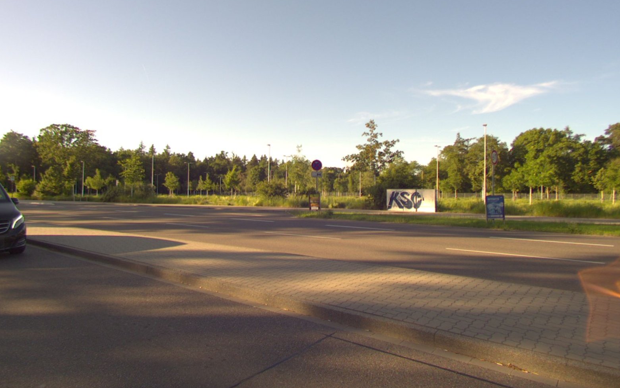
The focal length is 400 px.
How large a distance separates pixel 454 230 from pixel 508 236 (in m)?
2.13

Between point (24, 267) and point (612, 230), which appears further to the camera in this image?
point (612, 230)

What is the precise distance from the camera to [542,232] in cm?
1472

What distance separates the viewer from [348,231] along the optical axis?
14090 millimetres

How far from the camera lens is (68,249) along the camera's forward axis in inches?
343

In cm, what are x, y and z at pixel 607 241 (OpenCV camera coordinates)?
(835, 128, 1191)

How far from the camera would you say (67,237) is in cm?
1093

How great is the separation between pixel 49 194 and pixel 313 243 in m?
59.6

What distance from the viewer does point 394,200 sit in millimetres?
26606

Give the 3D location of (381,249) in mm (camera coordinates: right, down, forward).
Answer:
(1657, 1248, 9465)

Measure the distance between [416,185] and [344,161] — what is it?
5315mm

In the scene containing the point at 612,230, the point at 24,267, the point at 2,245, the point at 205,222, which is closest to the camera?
the point at 24,267

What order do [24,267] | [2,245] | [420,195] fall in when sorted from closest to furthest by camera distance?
[24,267]
[2,245]
[420,195]

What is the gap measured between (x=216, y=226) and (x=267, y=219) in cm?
483

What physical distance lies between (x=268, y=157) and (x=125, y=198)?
844 inches

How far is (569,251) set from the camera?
953 centimetres

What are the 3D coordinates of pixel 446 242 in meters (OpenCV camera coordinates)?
(3.68, 1.26, 11.09)

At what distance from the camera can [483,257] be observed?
846cm

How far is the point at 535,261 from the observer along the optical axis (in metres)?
8.09

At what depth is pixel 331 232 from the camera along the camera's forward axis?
13.5m

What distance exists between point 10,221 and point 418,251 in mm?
9420

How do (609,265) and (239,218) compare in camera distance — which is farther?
(239,218)

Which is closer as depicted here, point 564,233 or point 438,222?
point 564,233
